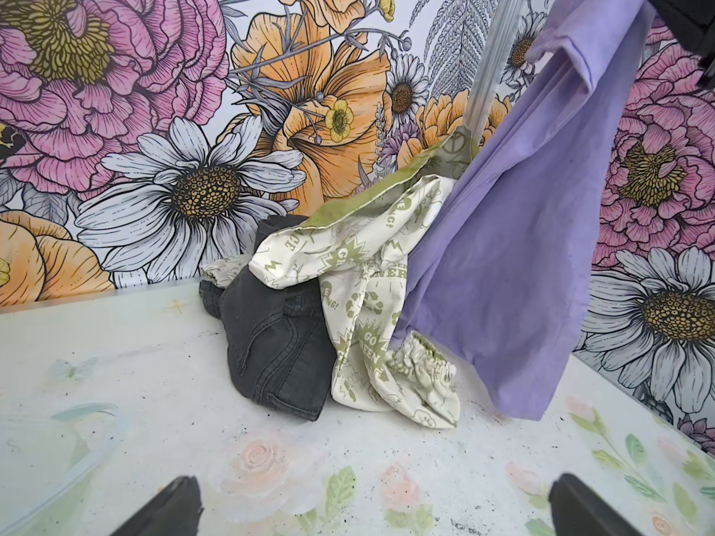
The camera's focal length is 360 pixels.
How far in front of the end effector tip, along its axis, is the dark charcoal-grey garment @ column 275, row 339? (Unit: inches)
I'd say 11.2 inches.

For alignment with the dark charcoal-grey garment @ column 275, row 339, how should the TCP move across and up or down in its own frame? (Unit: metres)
You'd move 0.111 metres to the left and 0.140 metres down.

